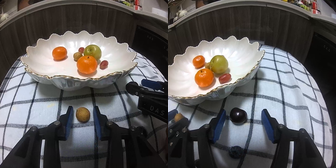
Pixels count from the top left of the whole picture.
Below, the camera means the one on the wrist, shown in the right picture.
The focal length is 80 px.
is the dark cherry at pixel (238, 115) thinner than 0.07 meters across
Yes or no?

yes

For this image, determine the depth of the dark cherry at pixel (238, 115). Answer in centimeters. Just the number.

11.7

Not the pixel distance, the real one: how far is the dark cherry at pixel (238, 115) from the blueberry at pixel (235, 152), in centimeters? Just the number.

5.6

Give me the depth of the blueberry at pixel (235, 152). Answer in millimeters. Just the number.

85

